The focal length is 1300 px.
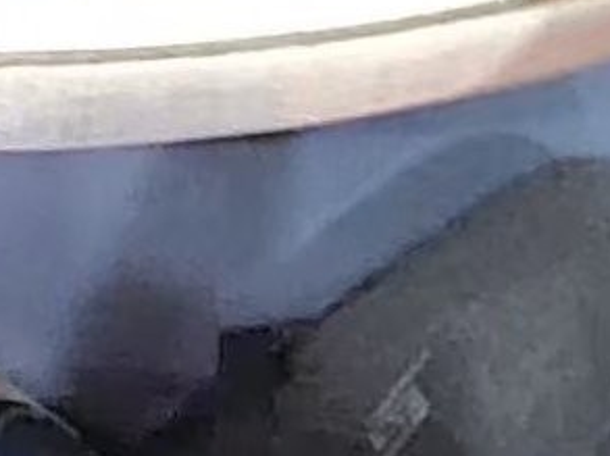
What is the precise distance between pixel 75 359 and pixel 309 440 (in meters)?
0.147

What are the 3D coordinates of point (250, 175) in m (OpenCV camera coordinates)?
(-0.027, -0.026, 0.640)

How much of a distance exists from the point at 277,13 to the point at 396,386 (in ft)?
0.602

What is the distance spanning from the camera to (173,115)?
431 millimetres

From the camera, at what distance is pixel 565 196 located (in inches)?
23.43

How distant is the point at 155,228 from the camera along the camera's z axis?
63.9 cm

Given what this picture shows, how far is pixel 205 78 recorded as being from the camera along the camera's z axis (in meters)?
0.424

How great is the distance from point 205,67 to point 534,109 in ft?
0.918

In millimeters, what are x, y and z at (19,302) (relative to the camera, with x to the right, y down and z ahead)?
(-140, 37, 632)

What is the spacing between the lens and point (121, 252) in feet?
2.097

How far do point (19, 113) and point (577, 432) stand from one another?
0.267 metres

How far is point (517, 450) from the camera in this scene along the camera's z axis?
1.764ft

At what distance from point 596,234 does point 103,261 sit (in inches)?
9.09

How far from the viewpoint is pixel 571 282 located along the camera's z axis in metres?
0.567

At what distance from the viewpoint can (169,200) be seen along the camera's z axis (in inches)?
25.07

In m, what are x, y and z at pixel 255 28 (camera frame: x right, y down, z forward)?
(-0.017, -0.067, 0.435)

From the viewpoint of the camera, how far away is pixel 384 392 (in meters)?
0.550

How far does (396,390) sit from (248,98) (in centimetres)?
17.0
